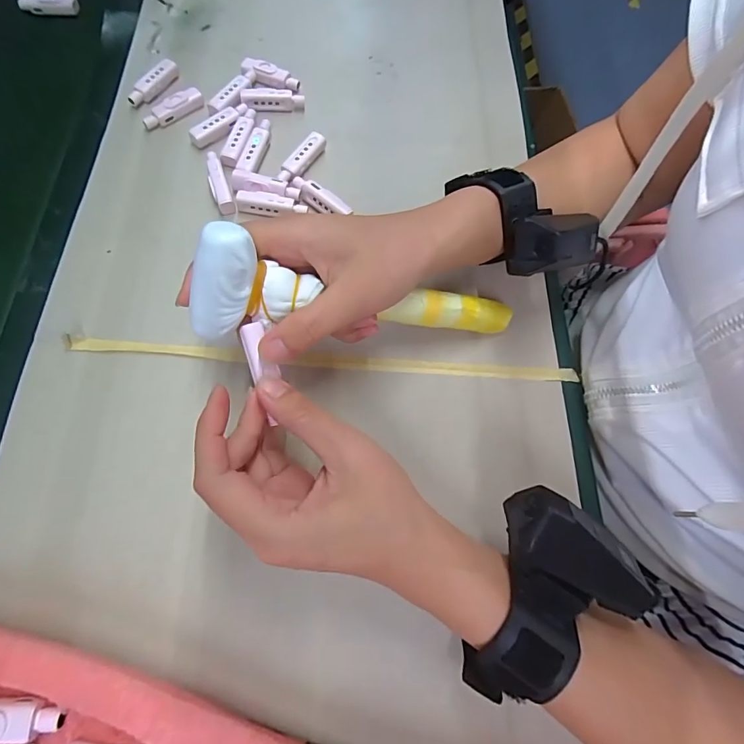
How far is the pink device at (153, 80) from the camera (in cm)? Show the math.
Edges: (129, 103), (176, 64)
Actual size ≈ 5.5 cm
Apparent size = √((176 − 129)² + (103 − 64)²) = 61 px
Focal length ≈ 430 px
Depth = focal length × actual size ÷ apparent size = 430 × 5.5 ÷ 61 = 38.8 cm
